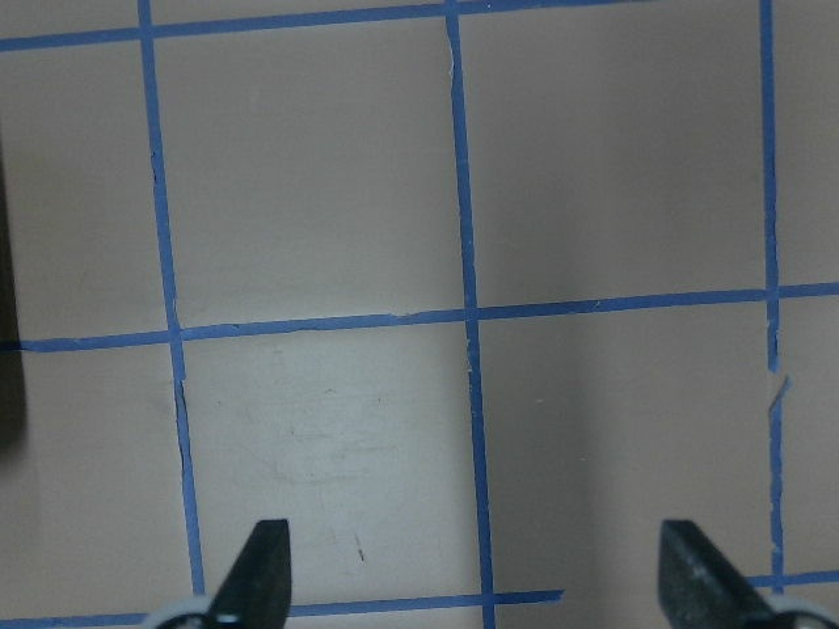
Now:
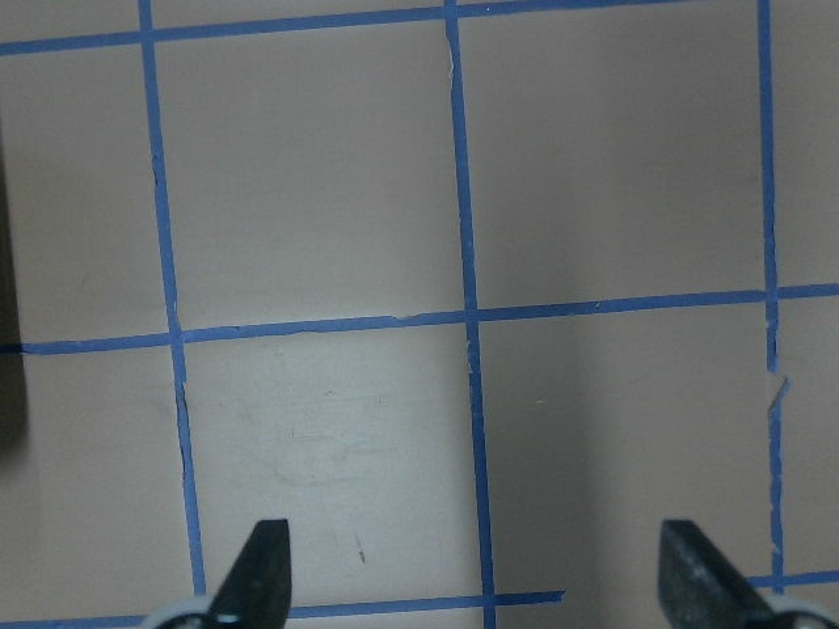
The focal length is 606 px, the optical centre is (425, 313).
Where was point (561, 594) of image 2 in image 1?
[561, 593]
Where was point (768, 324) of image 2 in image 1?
[769, 323]
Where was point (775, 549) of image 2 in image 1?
[775, 549]
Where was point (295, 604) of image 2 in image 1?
[295, 603]
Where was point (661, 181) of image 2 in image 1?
[662, 179]
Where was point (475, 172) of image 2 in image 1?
[475, 170]
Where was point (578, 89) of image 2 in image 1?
[579, 87]
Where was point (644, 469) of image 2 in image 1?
[644, 469]
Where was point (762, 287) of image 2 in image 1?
[763, 286]
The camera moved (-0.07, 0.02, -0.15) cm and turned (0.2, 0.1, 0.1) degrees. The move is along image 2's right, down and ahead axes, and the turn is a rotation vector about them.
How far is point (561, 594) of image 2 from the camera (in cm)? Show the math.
In image 1: (561, 593)
Lens distortion: small
With the camera's turn undone = (561, 593) rotated by (-0.2, -0.1, -0.1) degrees = (561, 595)
Disparity in y = 595 - 594 = 1 px, too small to triangulate
Estimated depth ≈ 50.2 cm
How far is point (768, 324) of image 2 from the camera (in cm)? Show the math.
In image 1: (769, 323)
Lens distortion: small
With the camera's turn undone = (769, 323) rotated by (-0.2, -0.1, -0.1) degrees = (768, 325)
Disparity in y = 325 - 324 = 1 px, too small to triangulate
Estimated depth ≈ 48.5 cm
